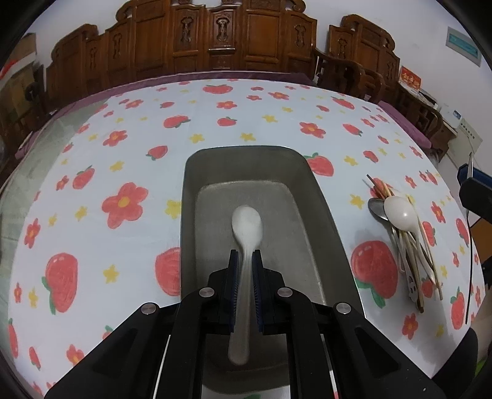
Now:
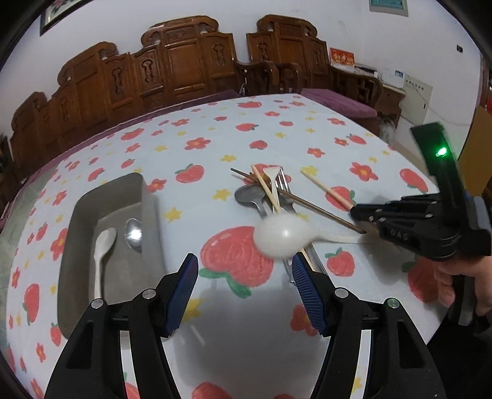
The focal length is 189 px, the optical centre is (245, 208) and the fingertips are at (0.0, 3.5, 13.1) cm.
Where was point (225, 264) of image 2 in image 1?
[370, 276]
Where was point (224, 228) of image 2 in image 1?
[365, 239]
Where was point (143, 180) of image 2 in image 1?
[304, 160]
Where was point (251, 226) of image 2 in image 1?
[383, 242]
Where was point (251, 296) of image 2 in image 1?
[385, 306]
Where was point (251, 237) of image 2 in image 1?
[385, 254]
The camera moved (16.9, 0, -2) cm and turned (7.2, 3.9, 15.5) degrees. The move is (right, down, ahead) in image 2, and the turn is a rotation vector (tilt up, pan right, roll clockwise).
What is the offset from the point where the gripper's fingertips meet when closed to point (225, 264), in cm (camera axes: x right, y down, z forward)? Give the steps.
Match in image 1: (370, 276)
Lens distortion: too large to triangulate
Depth by eye: about 19.2 cm
Right of the camera = (x - centre x) * depth / focal length = (225 - 245) * 19.2 / 189 = -2.0 cm
Down from the camera = (y - centre y) * depth / focal length = (264 - 208) * 19.2 / 189 = 5.7 cm
Offset = (right, down, depth) - fingertips = (-2.0, 5.7, 19.2) - (0.0, 3.5, 13.1) = (-2.0, 2.2, 6.1) cm
Between the fingers? no
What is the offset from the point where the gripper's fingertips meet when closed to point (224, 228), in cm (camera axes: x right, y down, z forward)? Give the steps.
Match in image 1: (365, 239)
Lens distortion: too large to triangulate
Depth by eye: about 22.4 cm
Right of the camera = (x - centre x) * depth / focal length = (224 - 245) * 22.4 / 189 = -2.5 cm
Down from the camera = (y - centre y) * depth / focal length = (228 - 208) * 22.4 / 189 = 2.4 cm
Offset = (right, down, depth) - fingertips = (-2.5, 2.4, 22.4) - (0.0, 3.5, 13.1) = (-2.5, -1.1, 9.3) cm
Between the fingers? no
